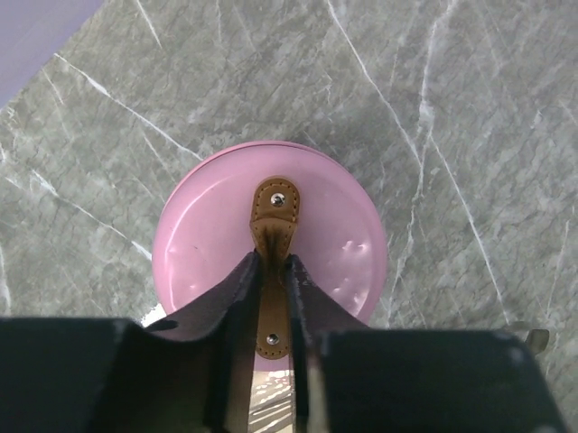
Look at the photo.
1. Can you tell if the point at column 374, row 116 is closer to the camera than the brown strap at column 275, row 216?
no
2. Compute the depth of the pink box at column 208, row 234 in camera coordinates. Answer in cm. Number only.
15.0
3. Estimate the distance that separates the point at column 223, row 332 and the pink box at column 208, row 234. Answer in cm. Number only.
8.3
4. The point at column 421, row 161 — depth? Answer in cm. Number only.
32.1
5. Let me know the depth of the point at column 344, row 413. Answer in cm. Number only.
2.9
